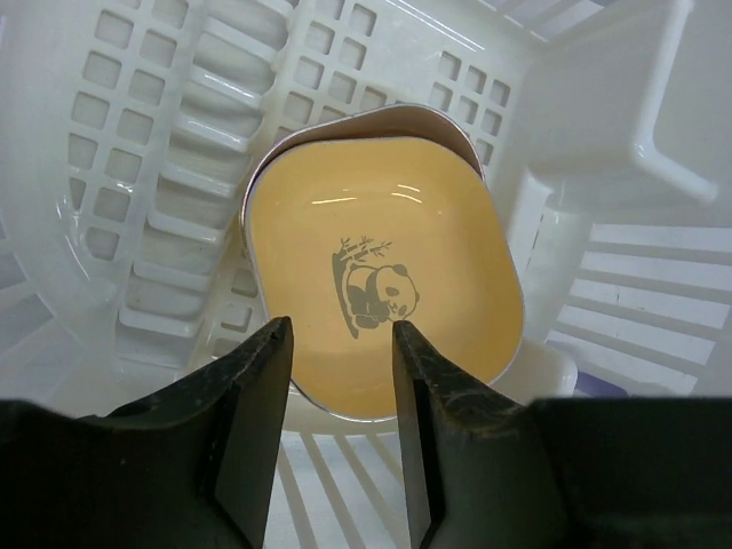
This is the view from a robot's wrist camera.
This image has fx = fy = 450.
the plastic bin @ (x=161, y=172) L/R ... left
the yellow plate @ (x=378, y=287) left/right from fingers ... right: 15 millimetres
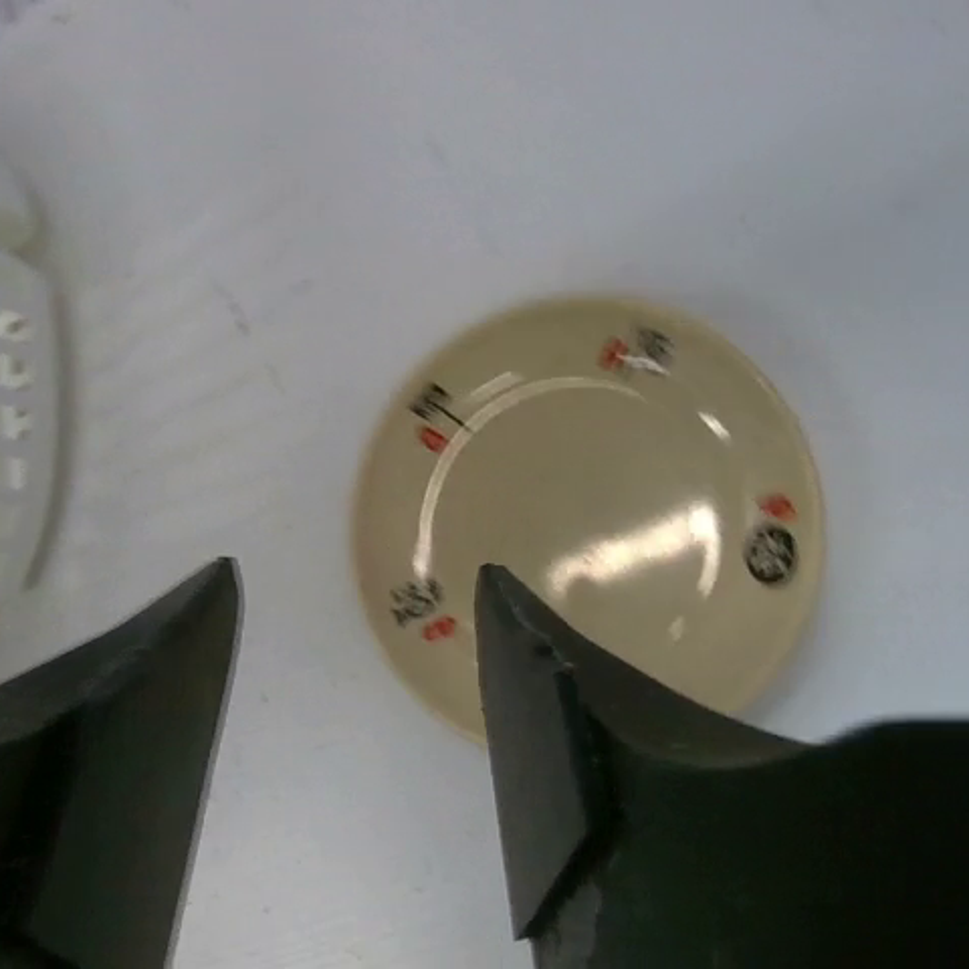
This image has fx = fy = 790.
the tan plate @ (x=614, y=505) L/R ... right
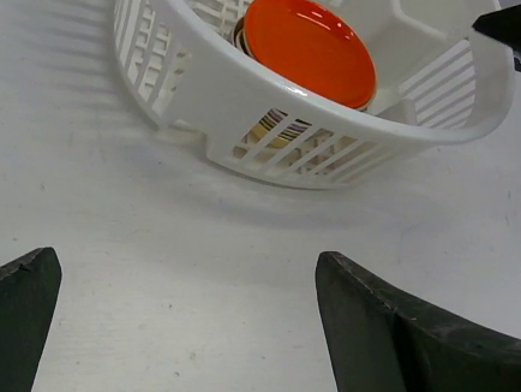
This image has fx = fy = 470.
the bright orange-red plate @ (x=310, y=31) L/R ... right
